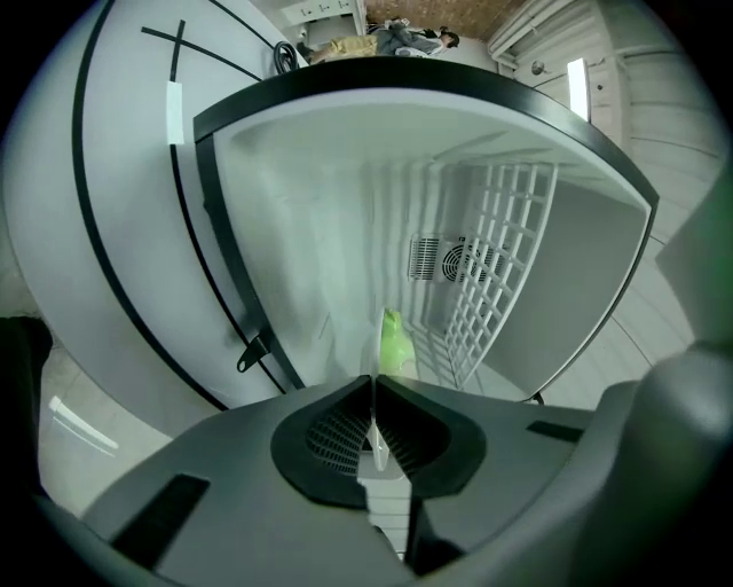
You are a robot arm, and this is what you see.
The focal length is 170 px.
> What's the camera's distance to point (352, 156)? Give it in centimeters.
Roughly 22.9cm.
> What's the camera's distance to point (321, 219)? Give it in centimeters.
Roughly 25.7cm.
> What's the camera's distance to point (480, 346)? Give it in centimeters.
Roughly 23.1cm.
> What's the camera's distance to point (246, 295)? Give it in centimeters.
Roughly 14.2cm.
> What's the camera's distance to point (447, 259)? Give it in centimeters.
Roughly 31.1cm.
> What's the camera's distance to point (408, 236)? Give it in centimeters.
Roughly 30.3cm.
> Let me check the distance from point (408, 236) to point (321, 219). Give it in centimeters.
Roughly 15.5cm.
